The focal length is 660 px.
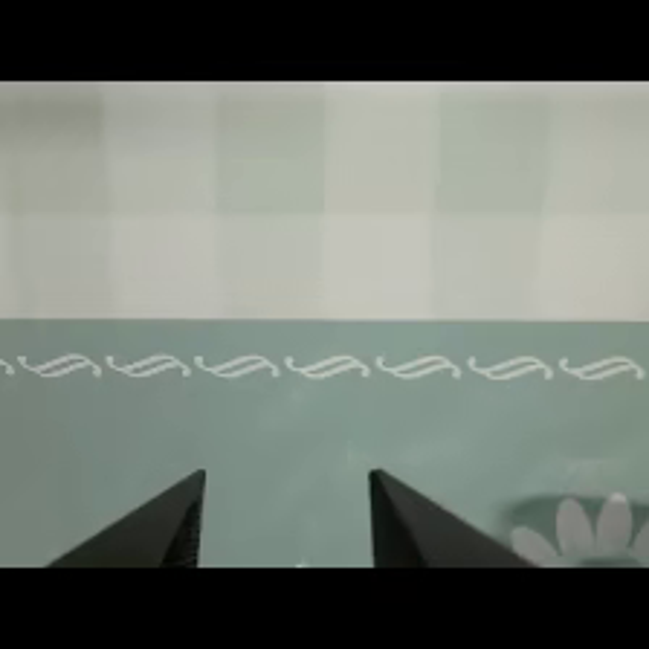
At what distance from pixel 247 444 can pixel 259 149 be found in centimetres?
12.4

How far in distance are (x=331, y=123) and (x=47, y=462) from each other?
188mm

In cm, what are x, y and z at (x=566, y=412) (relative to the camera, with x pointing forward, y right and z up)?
(28.5, 12.2, -2.2)

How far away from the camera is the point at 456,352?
0.278 metres

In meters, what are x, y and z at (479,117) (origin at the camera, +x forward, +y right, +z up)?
(0.252, 0.075, 0.092)

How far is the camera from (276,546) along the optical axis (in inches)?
11.97

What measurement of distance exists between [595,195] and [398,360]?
0.099 m

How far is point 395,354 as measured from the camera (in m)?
0.279

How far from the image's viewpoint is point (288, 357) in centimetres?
27.9

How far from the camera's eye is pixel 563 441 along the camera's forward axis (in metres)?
0.288

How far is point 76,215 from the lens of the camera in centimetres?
26.6

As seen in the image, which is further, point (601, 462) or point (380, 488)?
point (601, 462)

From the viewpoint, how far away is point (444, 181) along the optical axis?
25.9cm

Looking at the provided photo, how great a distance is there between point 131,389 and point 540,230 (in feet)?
0.591

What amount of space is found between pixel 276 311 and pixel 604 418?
0.148 m

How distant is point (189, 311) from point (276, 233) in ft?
0.159

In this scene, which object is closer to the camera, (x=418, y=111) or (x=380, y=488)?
(x=380, y=488)

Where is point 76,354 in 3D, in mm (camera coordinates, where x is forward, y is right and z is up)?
(282, -87, 2)

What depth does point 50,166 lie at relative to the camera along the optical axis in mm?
261

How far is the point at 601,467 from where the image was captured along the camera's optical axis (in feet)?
0.954
